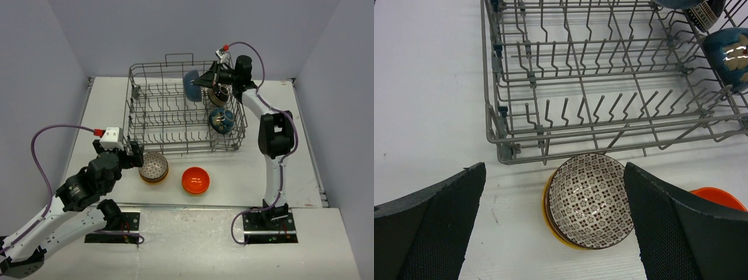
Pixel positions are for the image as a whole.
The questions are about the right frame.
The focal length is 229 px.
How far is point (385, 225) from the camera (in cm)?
6.7
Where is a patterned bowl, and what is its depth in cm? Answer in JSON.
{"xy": [591, 200], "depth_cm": 33.8}
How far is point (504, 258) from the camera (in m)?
0.335
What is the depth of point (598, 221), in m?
0.323
